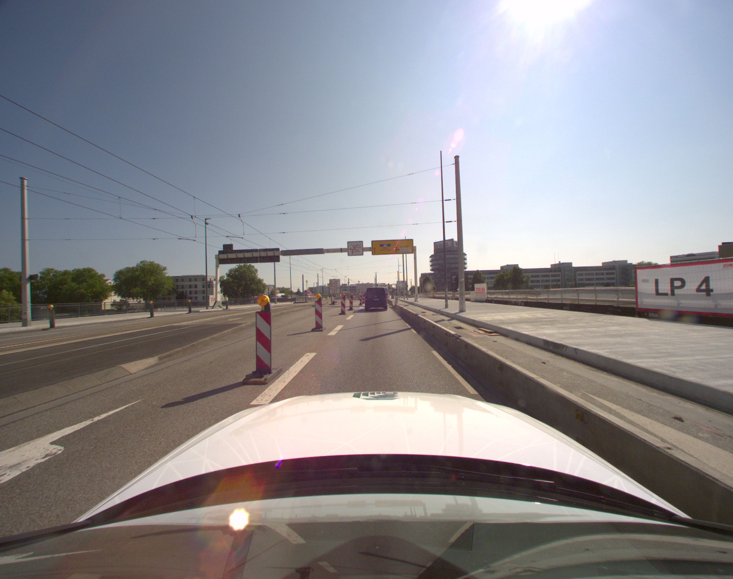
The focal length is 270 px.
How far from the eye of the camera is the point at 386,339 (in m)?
8.65

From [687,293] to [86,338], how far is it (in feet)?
67.1

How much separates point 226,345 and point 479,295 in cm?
2559

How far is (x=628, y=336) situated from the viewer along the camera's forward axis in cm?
699

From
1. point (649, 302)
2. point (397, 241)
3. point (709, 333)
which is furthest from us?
point (397, 241)

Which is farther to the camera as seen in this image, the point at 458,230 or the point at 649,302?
the point at 458,230

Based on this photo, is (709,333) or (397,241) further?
(397,241)

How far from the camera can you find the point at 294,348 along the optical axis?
7.43 metres

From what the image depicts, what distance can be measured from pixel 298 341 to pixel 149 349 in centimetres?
373

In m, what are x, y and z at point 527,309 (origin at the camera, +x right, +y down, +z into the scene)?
(9.07, 1.23, 15.94)

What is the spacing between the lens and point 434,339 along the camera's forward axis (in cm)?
829

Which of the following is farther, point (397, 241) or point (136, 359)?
point (397, 241)

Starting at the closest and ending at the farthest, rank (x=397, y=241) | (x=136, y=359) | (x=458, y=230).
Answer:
(x=136, y=359) → (x=458, y=230) → (x=397, y=241)

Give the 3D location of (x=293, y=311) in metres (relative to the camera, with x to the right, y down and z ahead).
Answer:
(-6.31, 1.92, 22.22)

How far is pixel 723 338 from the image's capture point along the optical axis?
6.22m

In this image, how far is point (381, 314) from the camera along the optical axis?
1862cm

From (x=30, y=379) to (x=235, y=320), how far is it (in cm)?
1021

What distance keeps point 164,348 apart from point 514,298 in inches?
858

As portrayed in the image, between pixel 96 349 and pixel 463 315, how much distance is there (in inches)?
561

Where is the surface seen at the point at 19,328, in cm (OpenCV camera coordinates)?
(-2247, 253, 1752)

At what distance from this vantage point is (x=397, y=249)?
38.2 m

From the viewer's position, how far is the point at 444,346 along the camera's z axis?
7.18 meters

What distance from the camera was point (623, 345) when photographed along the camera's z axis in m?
6.10
